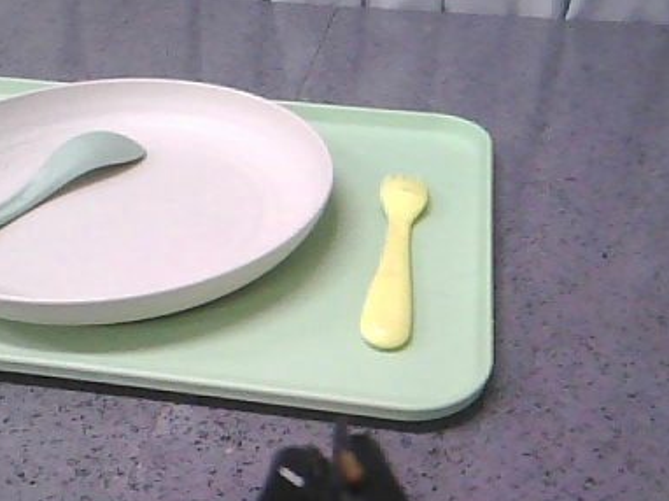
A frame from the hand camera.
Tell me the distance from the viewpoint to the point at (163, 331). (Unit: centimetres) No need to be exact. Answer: 38
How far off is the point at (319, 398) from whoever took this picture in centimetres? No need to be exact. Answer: 33
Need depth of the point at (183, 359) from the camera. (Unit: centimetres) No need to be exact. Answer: 36
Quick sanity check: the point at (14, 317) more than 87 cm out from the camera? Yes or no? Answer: No.
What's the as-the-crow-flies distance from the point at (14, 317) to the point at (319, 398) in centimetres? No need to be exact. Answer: 13
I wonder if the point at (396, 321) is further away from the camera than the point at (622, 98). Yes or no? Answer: No.
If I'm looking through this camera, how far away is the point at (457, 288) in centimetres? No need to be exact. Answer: 41
